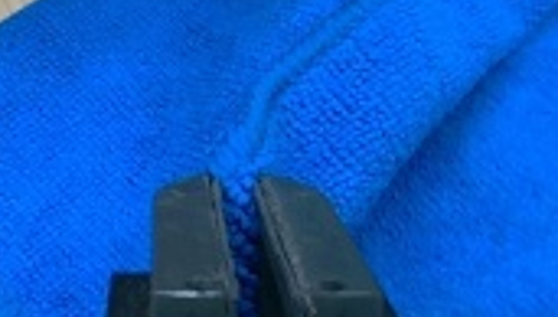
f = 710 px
**Tell me the distance between the surface at x=21, y=21 and the surface at x=399, y=292. Report lengths in mm.**
Roughly 106 millimeters in a straight line.

**Tell me the distance between the surface at x=262, y=223 and the surface at x=53, y=50. Report lengths in mm.**
Roughly 89 millimeters in a straight line.

**Tell me the distance between the surface at x=57, y=83 and the surface at x=259, y=135. Report lengths in mm.**
Roughly 53 millimeters in a straight line.

**Which one's nearer, the surface at x=177, y=292 or the surface at x=399, y=292?**
The closer one is the surface at x=177, y=292.

**Give me the depth of the surface at x=262, y=223. Report lengths in mm.**
95 millimeters or so.

**What's nearer the camera in this picture, the surface at x=259, y=135 or the surface at x=53, y=50?**
Going with the surface at x=259, y=135.

**Depth of the surface at x=21, y=21 from the viewer? Report lengths in mm.**
About 164 millimeters.

